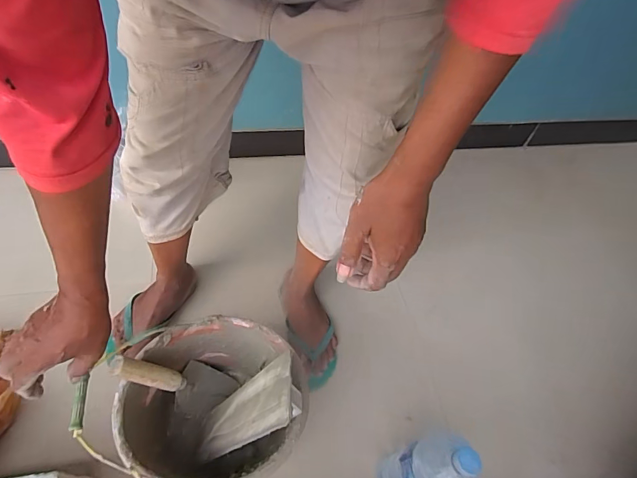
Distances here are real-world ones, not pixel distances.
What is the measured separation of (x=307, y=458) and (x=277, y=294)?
1.175 ft

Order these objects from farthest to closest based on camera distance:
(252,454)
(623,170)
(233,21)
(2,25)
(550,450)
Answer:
(623,170)
(550,450)
(252,454)
(233,21)
(2,25)

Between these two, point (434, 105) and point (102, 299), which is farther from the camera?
point (102, 299)

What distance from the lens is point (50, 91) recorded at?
0.29 m

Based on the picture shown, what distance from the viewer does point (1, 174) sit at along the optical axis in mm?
1267

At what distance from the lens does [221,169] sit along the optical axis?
0.74 meters

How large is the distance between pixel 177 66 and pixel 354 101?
0.730 ft

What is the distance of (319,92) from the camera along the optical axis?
0.54 meters

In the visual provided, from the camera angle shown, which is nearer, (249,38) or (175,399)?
(249,38)

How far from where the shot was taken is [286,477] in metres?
0.78

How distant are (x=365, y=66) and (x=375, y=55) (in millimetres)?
16

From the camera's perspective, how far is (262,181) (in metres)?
1.03

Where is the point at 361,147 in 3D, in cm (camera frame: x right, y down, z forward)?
(5.7, -12.7, 55.9)

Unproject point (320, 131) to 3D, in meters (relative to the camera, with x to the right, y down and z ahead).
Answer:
(0.001, -0.153, 0.569)

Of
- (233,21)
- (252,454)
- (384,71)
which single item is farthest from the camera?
(252,454)

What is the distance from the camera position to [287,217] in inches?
39.90

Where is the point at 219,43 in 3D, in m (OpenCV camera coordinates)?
(-0.128, -0.250, 0.498)

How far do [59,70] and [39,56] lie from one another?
1.7cm

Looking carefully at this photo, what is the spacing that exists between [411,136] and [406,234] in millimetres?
98

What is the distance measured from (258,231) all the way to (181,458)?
530mm

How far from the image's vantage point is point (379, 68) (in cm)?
47.8

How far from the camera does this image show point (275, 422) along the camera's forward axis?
0.57 metres

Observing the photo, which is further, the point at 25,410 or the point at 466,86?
the point at 25,410
